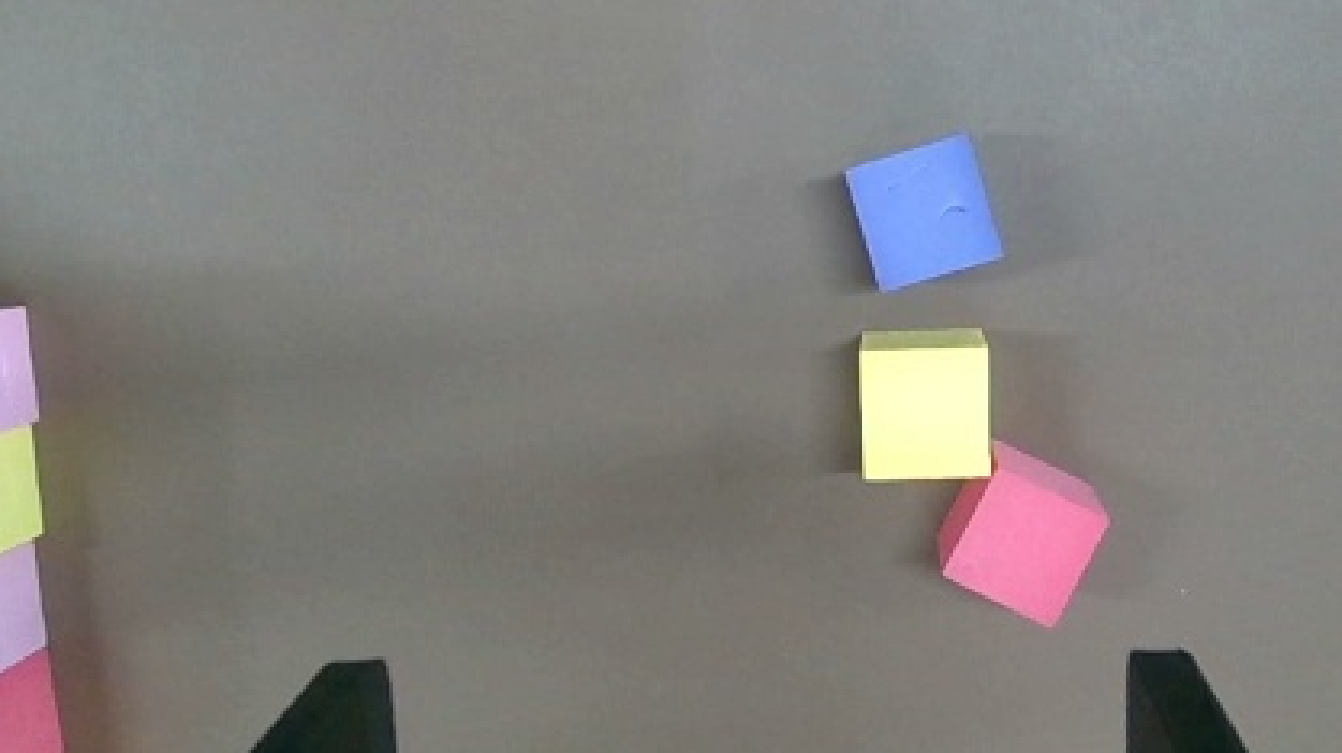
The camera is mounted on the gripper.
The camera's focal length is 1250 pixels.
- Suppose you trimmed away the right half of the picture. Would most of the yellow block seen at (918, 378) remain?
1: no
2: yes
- 1
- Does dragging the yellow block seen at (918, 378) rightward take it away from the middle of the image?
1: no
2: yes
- 2
